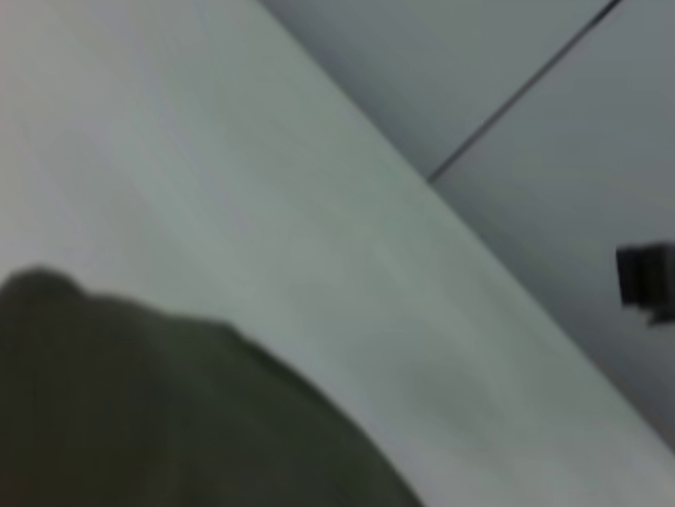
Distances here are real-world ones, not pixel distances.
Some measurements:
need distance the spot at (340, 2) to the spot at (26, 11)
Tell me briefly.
roughly 14.9 inches

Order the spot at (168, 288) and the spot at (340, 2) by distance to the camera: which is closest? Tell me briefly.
The spot at (168, 288), I think.

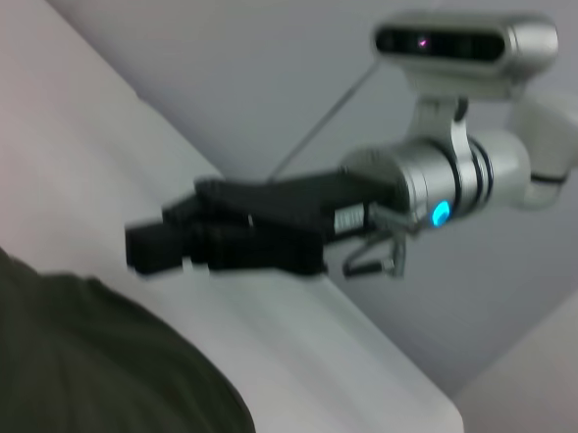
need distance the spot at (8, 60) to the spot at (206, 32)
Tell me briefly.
roughly 12.7 inches

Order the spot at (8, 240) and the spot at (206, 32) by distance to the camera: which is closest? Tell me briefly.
The spot at (8, 240), I think.

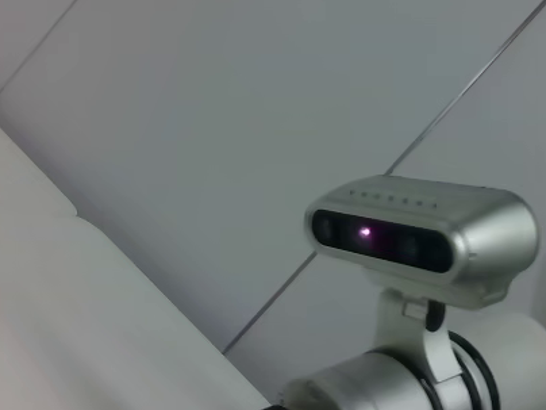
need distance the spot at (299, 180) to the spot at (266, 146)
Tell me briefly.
roughly 2.0 inches

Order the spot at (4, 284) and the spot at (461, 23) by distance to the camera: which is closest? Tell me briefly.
The spot at (4, 284), I think.

